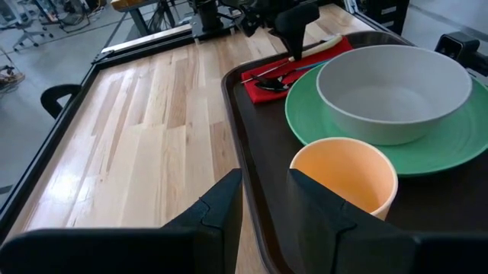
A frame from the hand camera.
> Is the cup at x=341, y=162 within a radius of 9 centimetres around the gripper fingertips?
no
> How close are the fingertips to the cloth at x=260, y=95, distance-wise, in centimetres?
35.8 centimetres
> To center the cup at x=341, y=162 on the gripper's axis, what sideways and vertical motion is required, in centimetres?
right: 8.6 centimetres and down: 5.2 centimetres
